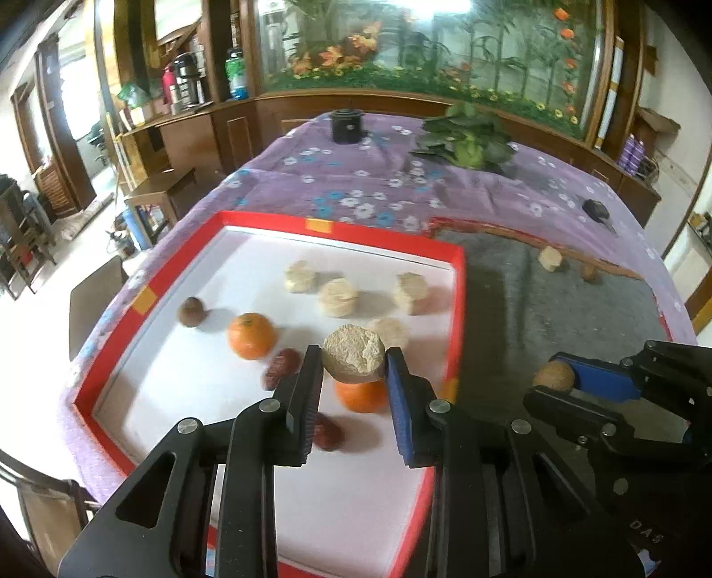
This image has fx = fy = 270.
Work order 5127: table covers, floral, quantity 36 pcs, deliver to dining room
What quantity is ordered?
36 pcs
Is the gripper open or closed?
Closed around a pale object
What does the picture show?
A gripper holds a pale, round, crumbly-looking piece above a red-rimmed white tray of fruit and other small items on a table with a purple floral cloth.
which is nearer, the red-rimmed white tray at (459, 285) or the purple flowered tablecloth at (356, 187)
the red-rimmed white tray
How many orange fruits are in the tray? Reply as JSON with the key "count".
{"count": 2}
